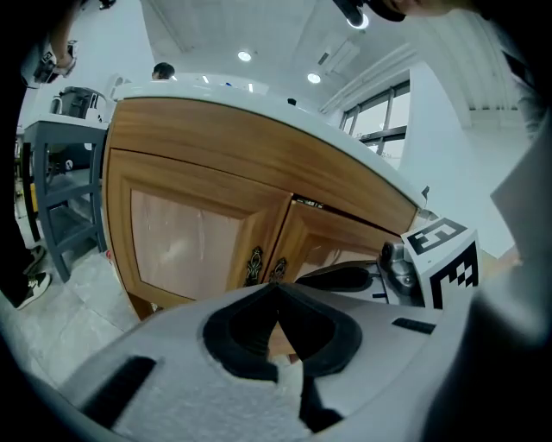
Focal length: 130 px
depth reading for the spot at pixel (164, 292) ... 0.179 m.
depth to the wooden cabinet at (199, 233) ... 0.155 m.
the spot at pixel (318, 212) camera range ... 0.165 m.
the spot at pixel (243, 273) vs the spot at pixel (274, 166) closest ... The spot at pixel (274, 166).
